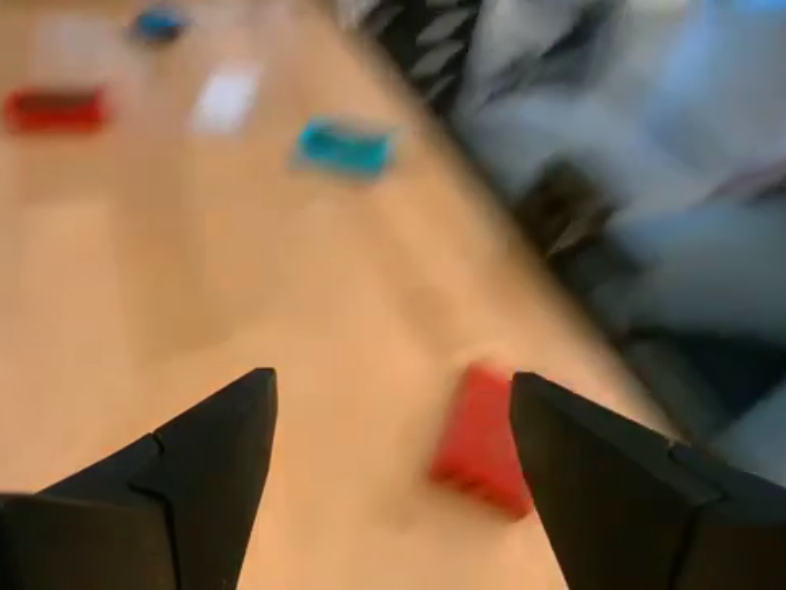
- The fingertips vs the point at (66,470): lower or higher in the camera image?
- higher
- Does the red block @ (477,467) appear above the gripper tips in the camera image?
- no
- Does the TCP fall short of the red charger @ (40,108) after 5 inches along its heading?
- yes
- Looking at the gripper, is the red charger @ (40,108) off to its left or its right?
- left
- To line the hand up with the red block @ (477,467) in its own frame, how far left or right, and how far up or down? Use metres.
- 0.045 metres right, 0.083 metres down
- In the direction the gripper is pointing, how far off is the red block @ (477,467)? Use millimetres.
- 84 millimetres
